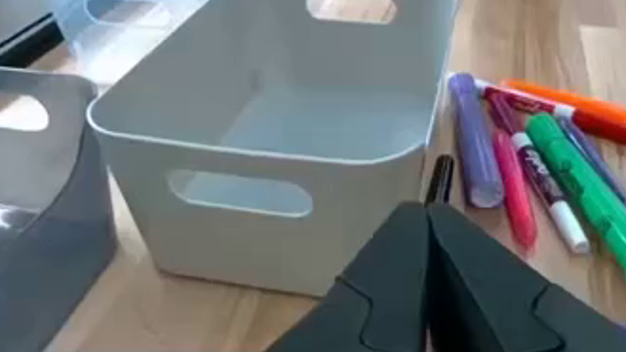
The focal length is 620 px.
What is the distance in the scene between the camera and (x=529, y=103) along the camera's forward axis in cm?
39.2

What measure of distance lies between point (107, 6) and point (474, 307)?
422 millimetres

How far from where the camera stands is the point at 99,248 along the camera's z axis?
31.1 cm

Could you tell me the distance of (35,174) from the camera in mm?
335

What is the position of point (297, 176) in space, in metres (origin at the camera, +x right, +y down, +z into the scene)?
(-0.005, 0.000, 0.239)

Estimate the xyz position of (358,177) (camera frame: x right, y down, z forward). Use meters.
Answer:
(0.018, 0.000, 0.232)

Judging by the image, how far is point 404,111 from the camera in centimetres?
41.6

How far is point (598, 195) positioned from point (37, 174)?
0.292 m

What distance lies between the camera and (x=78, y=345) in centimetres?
28.4

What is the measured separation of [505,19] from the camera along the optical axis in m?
0.573

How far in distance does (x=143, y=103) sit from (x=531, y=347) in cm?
27.7

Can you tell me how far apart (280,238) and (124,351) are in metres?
0.083

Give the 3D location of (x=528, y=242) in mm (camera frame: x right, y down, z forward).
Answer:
(111, 34, 310)

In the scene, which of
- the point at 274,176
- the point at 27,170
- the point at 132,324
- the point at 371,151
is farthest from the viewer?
the point at 371,151

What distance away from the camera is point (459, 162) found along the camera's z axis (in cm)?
37.8

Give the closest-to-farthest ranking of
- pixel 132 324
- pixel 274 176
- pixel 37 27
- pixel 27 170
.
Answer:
1. pixel 274 176
2. pixel 132 324
3. pixel 27 170
4. pixel 37 27

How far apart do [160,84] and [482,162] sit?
179 mm

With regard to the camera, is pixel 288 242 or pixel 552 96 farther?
pixel 552 96

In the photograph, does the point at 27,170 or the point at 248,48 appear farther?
the point at 248,48

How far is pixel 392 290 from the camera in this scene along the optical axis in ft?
0.239

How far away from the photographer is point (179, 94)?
1.138 feet

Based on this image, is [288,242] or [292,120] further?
[292,120]
